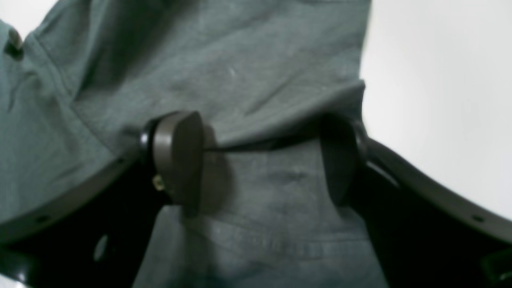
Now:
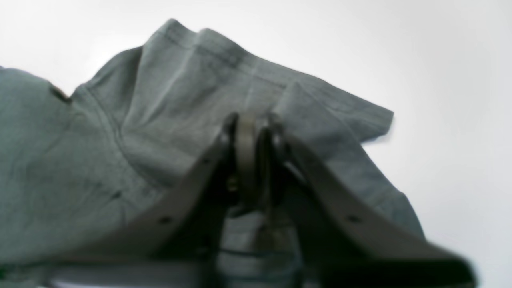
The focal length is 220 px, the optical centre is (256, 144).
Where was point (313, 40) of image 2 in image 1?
[399, 78]
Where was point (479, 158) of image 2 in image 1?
out of view
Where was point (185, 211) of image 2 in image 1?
on the gripper
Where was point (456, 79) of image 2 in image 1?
out of view
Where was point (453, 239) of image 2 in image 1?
out of view
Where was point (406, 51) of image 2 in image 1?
[505, 120]
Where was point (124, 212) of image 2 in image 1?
hidden
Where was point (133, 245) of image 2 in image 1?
on the gripper
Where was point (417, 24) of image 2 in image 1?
out of view
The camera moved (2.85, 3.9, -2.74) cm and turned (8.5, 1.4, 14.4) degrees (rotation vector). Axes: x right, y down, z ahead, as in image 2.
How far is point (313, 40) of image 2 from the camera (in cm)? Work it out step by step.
In image 1: (399, 78)
Lens distortion: small
With the camera's turn undone = (399, 78) rotated by (-8.5, -1.4, -14.4) degrees = (370, 82)
Parallax in x = 370 - 313 = 57 px
Pixels from centre = 370 - 256 = 114 px
Depth = (focal length · move right - pixels from centre · move ahead) / parallax = (220 · 2.85 - 114 · (-2.74)) / 57 = (627 - (-312.36)) / 57 = 939.36 / 57 = 16.5 cm
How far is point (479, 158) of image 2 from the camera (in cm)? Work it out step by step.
In image 1: out of view, so can't triangulate
Depth ≈ 15.1 cm
